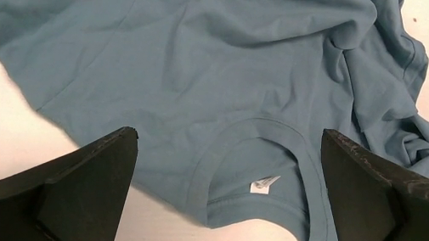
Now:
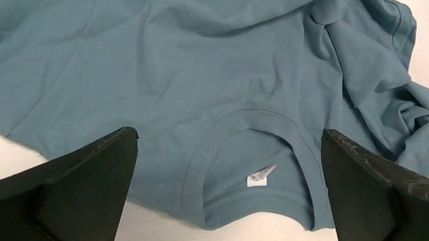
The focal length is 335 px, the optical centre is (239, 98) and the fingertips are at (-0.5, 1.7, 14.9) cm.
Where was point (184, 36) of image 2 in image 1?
[212, 42]
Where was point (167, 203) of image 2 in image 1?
[174, 196]
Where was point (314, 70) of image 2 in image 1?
[327, 91]
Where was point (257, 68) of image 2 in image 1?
[275, 81]
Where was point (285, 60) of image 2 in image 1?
[302, 78]
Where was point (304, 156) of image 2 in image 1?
[307, 171]
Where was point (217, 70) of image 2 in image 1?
[238, 78]
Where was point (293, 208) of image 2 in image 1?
[290, 220]
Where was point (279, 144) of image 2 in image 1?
[285, 156]
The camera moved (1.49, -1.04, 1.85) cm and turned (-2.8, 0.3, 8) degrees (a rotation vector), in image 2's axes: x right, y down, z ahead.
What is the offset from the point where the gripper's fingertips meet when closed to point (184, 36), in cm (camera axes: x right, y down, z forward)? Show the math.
Same point in image 1: (212, 42)
Lens distortion: small
Without the rotation = (212, 42) rotated by (2.8, -0.3, -8) degrees = (201, 30)
Disparity in x = 201 - 184 = 17 px
Pixels from centre = 201 - 239 = -38 px
Depth = (focal length * move right - pixels from centre * move ahead) / disparity = (335 * 1.49 - (-38) * 1.85) / 17 = (499.15 - (-70.3)) / 17 = 569.45 / 17 = 33.5 cm
Right of the camera = (x - centre x) * depth / focal length = (184 - 239) * 33.5 / 335 = -5.5 cm
Down from the camera = (y - centre y) * depth / focal length = (36 - 98) * 33.5 / 335 = -6.2 cm
Offset = (right, down, depth) - fingertips = (-5.5, -6.2, 33.5) - (-0.5, 1.7, 14.9) = (-5.0, -7.9, 18.6) cm
Between the fingers? no
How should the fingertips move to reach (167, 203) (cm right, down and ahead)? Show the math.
Same point in image 1: (174, 196)
Lens distortion: small
Without the rotation = (174, 196) rotated by (2.8, -0.3, -8) degrees = (186, 187)
Disparity in x = 186 - 167 = 19 px
Pixels from centre = 186 - 239 = -53 px
Depth = (focal length * move right - pixels from centre * move ahead) / disparity = (335 * 1.49 - (-53) * 1.85) / 19 = (499.15 - (-98.05)) / 19 = 597.2 / 19 = 31.4 cm
Right of the camera = (x - centre x) * depth / focal length = (167 - 239) * 31.4 / 335 = -6.7 cm
Down from the camera = (y - centre y) * depth / focal length = (203 - 98) * 31.4 / 335 = 9.8 cm
Offset = (right, down, depth) - fingertips = (-6.7, 9.8, 31.4) - (-0.5, 1.7, 14.9) = (-6.2, 8.1, 16.5) cm
Between the fingers? no
